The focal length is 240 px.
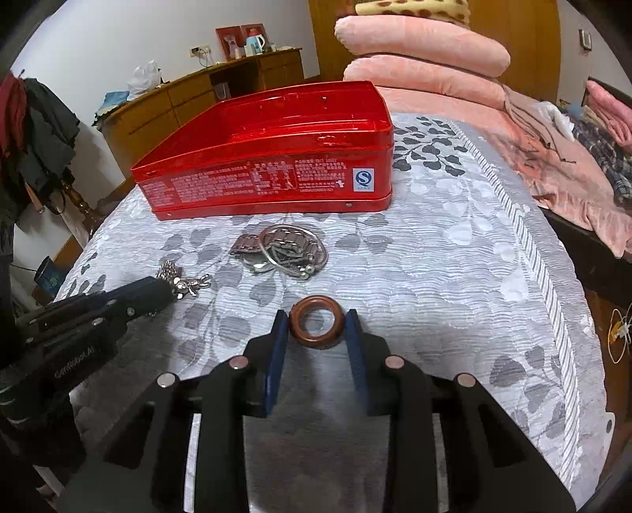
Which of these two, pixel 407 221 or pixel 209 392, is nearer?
pixel 209 392

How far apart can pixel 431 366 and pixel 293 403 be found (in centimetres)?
7.3

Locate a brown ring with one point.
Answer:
[316,326]

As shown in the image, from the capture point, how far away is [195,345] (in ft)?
0.426

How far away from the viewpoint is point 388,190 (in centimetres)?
17.5

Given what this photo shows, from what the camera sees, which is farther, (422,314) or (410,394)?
(422,314)

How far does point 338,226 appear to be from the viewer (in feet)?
0.588

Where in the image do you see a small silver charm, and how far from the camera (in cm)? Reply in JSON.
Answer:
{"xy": [190, 285], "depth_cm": 16.0}

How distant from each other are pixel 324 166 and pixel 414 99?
2.365 ft

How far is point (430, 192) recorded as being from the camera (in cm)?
19.6

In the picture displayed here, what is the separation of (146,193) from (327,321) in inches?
8.47

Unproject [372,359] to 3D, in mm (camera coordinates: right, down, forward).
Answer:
(20, 36, 81)

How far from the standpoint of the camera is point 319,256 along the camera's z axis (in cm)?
16.1

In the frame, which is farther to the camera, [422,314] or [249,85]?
[249,85]

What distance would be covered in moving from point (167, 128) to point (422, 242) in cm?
172.5

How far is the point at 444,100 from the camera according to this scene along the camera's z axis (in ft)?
1.978

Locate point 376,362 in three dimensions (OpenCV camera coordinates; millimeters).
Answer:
(21, 37, 80)

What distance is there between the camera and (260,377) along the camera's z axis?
7.4cm

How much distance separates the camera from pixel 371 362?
7.9 centimetres
